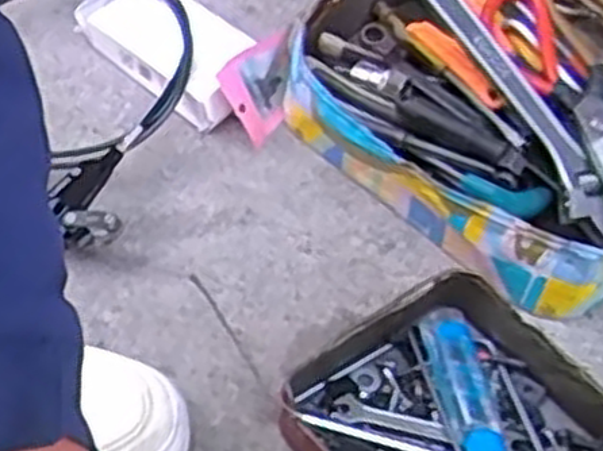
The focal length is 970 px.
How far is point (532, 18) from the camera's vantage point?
0.750 meters

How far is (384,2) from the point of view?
797 millimetres

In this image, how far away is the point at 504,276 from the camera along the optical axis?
664 mm

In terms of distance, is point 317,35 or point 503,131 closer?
point 503,131

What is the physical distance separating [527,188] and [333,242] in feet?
0.463

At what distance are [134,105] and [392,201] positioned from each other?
22.4 cm

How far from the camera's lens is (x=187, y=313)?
661 mm

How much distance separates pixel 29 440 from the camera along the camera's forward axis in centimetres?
26.1

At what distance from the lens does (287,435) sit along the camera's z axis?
59.3 centimetres

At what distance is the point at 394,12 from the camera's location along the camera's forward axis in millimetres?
797

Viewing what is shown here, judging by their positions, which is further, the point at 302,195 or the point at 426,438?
the point at 302,195

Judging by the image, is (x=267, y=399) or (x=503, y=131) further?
(x=503, y=131)

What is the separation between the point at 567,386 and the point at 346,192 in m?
0.214

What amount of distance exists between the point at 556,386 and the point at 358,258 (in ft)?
0.534

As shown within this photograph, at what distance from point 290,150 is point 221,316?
0.159 m

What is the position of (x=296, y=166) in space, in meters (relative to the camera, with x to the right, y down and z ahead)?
(-0.004, -0.045, 0.744)

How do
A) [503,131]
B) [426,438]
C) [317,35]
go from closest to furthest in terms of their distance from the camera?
[426,438]
[503,131]
[317,35]

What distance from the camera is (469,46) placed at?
0.710 m

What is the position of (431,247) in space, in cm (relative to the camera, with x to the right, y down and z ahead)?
(9.3, 1.6, 70.4)

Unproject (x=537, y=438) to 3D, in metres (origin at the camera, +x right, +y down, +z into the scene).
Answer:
(0.143, 0.130, 0.599)

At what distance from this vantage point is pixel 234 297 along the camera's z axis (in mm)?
670

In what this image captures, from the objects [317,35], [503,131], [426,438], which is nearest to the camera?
[426,438]

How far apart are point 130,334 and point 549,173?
0.311 m
